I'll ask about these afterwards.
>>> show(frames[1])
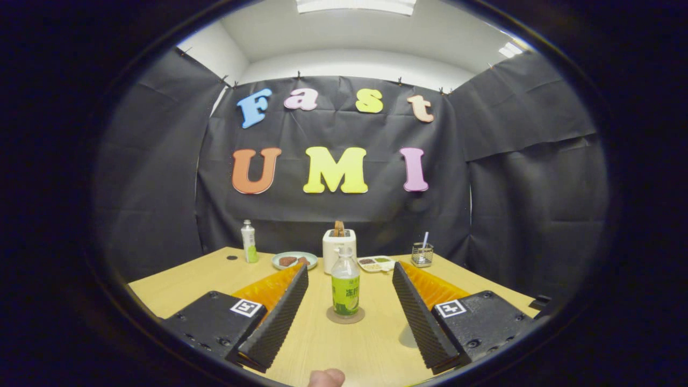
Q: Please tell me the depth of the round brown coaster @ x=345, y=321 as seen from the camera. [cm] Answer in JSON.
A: {"answer_cm": 29.4}
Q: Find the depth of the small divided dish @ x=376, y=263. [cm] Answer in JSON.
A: {"answer_cm": 65.4}
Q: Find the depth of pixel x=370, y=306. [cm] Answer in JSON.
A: {"answer_cm": 36.0}
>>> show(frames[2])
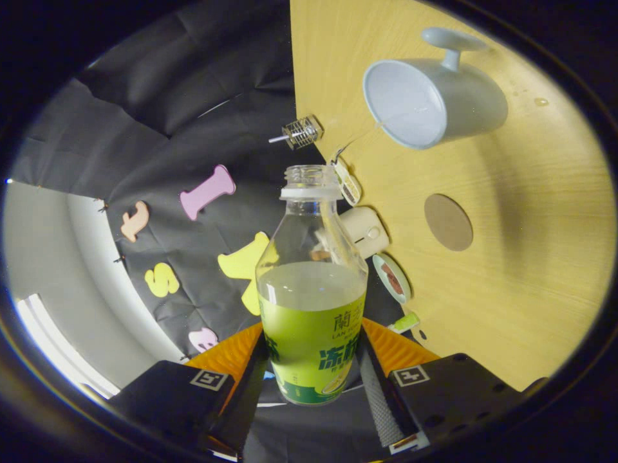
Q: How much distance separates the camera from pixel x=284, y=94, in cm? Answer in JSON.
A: {"answer_cm": 69.6}
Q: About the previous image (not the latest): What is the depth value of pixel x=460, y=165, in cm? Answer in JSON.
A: {"answer_cm": 93.6}
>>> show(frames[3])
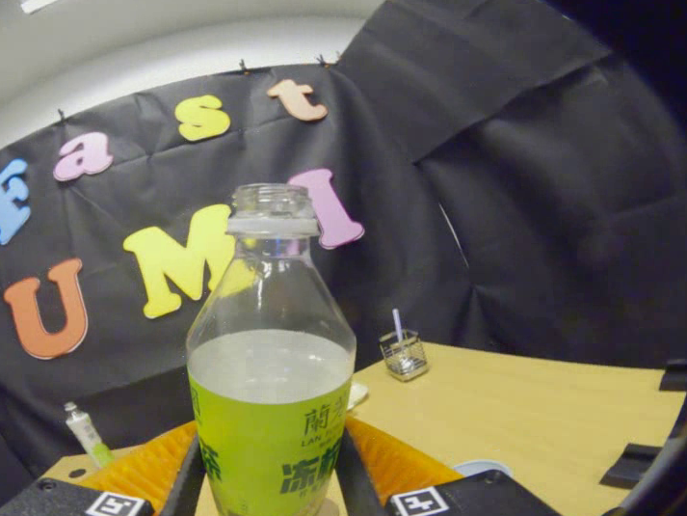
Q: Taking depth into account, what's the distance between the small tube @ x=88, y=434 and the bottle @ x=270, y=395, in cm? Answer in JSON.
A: {"answer_cm": 64.9}
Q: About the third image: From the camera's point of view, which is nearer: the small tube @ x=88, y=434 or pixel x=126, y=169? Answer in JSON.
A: {"answer": "small tube @ x=88, y=434"}
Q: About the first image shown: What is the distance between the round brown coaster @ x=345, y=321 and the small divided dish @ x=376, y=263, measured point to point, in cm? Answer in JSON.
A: {"answer_cm": 37.9}
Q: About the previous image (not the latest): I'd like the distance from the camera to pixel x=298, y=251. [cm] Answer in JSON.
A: {"answer_cm": 9.4}
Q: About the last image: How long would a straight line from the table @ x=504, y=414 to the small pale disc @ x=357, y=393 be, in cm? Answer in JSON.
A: {"answer_cm": 31.8}
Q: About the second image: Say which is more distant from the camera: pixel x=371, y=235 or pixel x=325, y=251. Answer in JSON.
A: {"answer": "pixel x=371, y=235"}
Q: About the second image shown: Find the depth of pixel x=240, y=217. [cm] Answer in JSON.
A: {"answer_cm": 78.3}
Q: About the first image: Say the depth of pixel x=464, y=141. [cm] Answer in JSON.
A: {"answer_cm": 94.1}
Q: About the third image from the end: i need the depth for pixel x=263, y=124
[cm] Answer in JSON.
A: {"answer_cm": 86.9}
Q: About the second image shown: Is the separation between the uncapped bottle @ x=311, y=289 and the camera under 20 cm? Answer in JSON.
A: {"answer": true}
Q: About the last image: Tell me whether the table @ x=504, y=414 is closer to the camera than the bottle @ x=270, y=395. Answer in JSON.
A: {"answer": false}
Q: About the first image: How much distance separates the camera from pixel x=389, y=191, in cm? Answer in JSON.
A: {"answer_cm": 88.1}
